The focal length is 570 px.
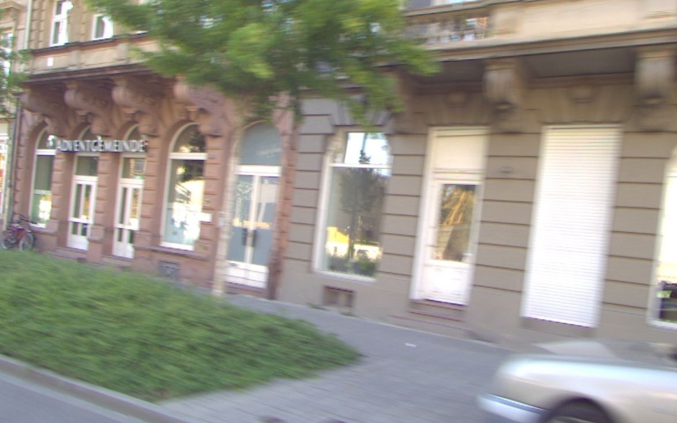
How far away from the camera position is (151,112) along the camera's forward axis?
15413 mm

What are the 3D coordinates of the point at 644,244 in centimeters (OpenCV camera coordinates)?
(486, 51, 899)

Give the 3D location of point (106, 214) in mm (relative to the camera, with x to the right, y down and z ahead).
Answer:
(-6738, 89, 16655)

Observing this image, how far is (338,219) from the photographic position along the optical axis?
13988mm

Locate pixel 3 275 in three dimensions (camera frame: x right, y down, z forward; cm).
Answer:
(-467, 87, 794)

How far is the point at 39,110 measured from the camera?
1743cm

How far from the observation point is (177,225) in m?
15.6

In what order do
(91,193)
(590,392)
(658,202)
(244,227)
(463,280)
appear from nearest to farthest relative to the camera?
(590,392) → (658,202) → (463,280) → (244,227) → (91,193)

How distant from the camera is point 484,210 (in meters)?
10.5

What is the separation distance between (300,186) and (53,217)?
9648 mm

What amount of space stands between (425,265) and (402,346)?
2987 mm

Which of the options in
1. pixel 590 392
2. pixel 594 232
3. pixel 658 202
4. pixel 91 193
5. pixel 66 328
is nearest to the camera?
pixel 590 392

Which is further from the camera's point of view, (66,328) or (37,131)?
(37,131)

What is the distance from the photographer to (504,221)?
404 inches

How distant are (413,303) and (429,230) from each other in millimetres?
1458

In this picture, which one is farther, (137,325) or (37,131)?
(37,131)

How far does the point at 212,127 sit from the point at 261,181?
1.73 m

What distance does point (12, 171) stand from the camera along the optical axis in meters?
19.4

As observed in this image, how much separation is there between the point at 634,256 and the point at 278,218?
7273 mm

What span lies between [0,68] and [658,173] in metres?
13.8

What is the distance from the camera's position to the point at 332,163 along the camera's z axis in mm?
12858

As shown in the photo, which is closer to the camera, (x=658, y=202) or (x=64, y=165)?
(x=658, y=202)

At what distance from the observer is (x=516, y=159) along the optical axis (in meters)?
10.3
